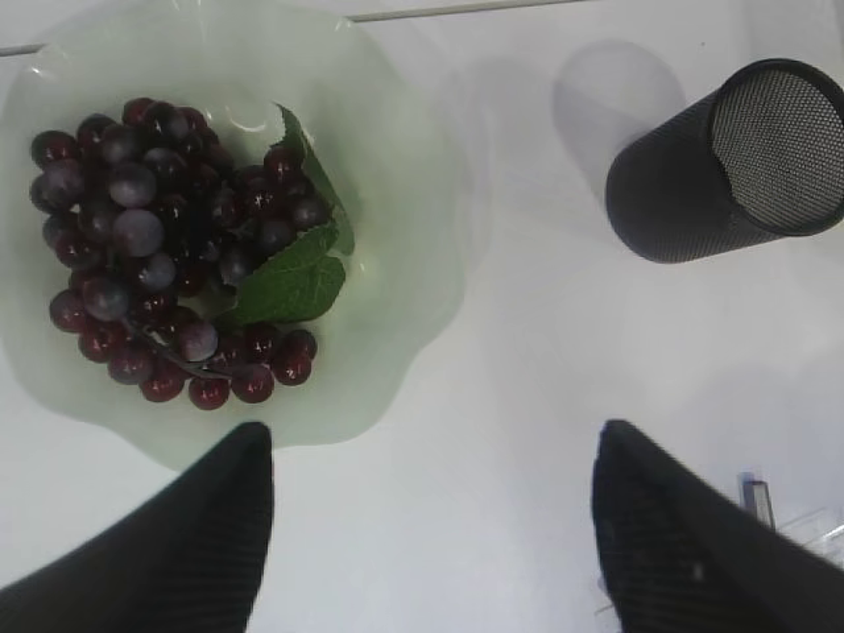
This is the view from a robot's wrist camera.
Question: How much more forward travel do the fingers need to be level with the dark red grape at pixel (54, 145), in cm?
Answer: 17.3

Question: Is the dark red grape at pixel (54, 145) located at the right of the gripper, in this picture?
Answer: No

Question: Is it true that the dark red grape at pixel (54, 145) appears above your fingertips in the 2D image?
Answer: Yes

